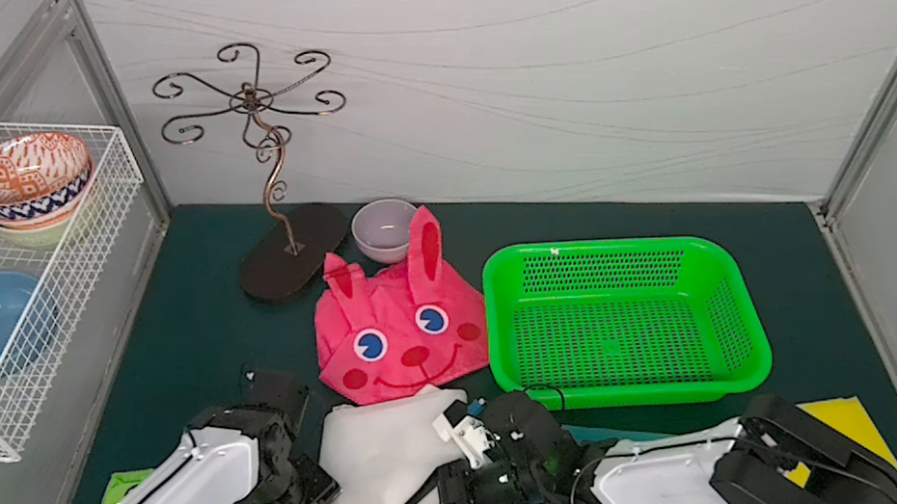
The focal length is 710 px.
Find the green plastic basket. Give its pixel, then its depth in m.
(623, 318), 1.088 m
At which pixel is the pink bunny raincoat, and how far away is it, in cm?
(389, 326), 105.4 cm
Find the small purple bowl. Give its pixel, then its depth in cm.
(380, 222), 114.5 cm
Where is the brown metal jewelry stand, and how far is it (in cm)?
(302, 240), 116.3 cm
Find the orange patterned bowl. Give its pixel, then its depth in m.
(14, 181), 0.744 m
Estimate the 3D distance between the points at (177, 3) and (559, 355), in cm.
73.2
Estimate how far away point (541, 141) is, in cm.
117.5
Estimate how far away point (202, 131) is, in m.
0.854
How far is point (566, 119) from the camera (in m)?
1.147
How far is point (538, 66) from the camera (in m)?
1.067
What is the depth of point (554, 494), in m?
0.721
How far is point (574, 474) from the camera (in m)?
0.717
